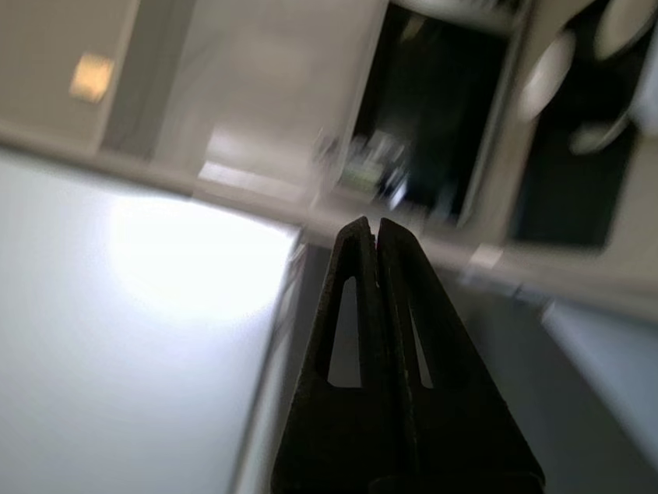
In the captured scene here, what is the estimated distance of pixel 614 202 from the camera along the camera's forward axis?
0.584m

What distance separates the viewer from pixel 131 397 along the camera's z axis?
0.709 metres

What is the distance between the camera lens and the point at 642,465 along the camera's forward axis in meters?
0.792

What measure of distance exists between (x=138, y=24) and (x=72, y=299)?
0.624m

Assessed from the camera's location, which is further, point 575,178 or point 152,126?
point 152,126

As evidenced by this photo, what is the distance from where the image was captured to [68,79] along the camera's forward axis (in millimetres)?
1300

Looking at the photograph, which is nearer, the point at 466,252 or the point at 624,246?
the point at 624,246

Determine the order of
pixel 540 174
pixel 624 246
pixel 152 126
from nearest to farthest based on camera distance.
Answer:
pixel 624 246 → pixel 540 174 → pixel 152 126

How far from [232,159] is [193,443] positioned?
0.838 meters

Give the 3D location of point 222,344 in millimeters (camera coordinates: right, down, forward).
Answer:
(-153, 139, 721)

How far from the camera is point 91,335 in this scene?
0.717 m

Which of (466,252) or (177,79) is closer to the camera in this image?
(466,252)

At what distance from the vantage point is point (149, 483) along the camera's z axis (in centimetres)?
70.9

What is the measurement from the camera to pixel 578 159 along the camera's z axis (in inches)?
27.23

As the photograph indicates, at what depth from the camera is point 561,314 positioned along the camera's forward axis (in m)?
0.781

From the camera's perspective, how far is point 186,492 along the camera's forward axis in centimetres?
71.3

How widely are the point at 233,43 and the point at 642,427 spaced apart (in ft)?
4.126

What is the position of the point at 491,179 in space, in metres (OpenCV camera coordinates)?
(0.312, -0.130, 0.964)

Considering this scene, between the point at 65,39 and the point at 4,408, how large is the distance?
38.71 inches

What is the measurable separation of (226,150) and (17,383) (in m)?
0.814

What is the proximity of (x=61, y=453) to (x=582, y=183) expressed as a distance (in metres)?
0.820

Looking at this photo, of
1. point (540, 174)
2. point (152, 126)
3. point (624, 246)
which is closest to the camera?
point (624, 246)

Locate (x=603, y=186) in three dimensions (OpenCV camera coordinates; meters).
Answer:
(0.336, -0.074, 0.610)
